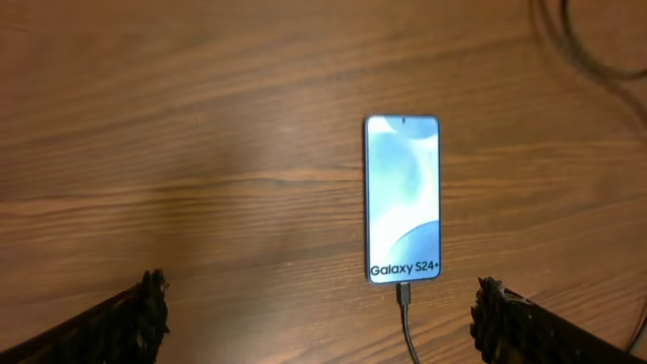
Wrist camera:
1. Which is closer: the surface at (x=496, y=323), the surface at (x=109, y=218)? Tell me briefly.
The surface at (x=496, y=323) is nearer the lens.
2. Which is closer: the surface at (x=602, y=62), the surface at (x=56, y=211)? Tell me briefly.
The surface at (x=56, y=211) is nearer the lens.
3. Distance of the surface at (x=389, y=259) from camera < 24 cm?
No.
